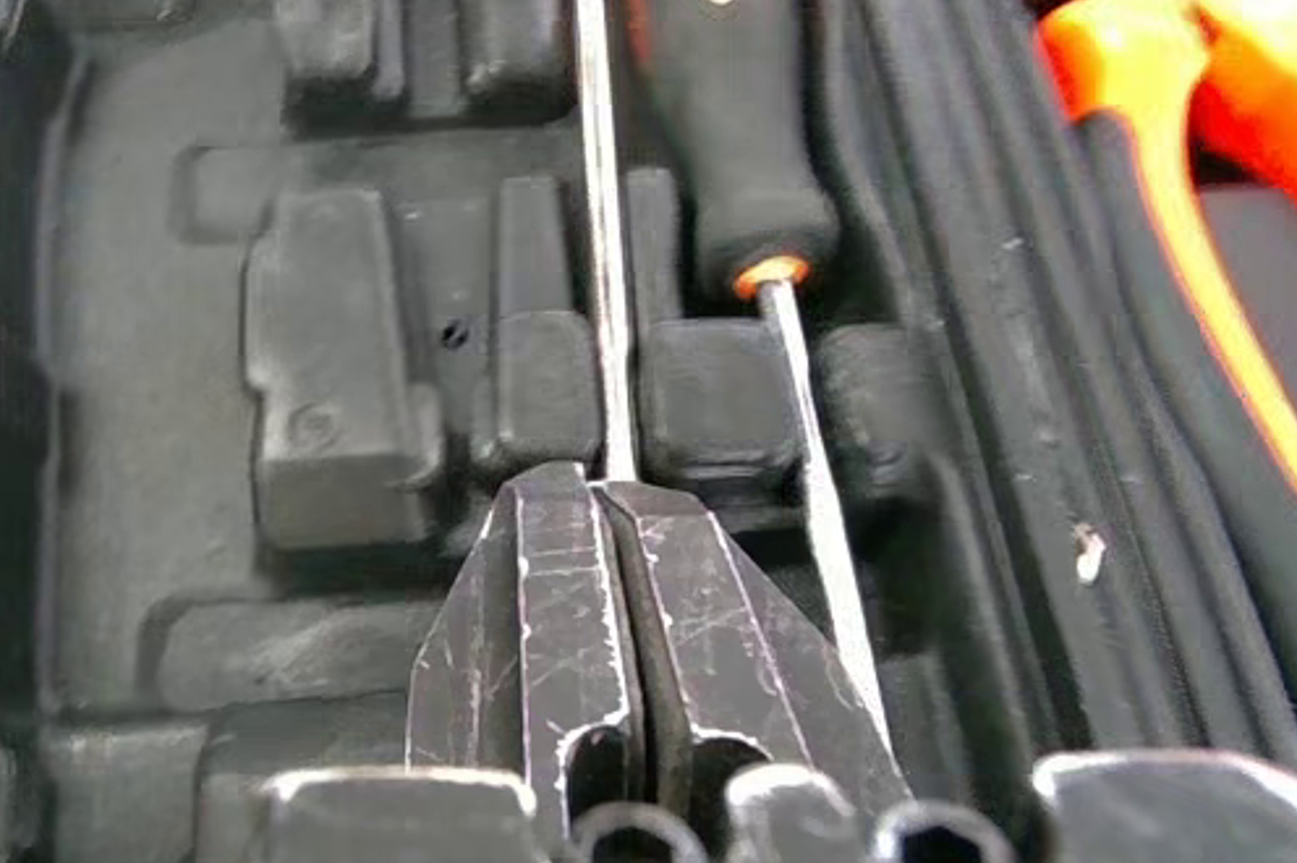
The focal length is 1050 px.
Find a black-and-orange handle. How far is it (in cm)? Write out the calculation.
Pixel: (709, 40)
Edges: (646, 83), (797, 55)
Apparent size = sqrt((797 - 646)^2 + (83 - 55)^2) = 154 px
True size ≈ 2.1 cm
Depth = focal length * true size / apparent size = 1050 * 2.1 / 154 = 14.3 cm
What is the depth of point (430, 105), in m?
0.157
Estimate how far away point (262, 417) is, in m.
0.121
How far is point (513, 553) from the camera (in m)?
0.080
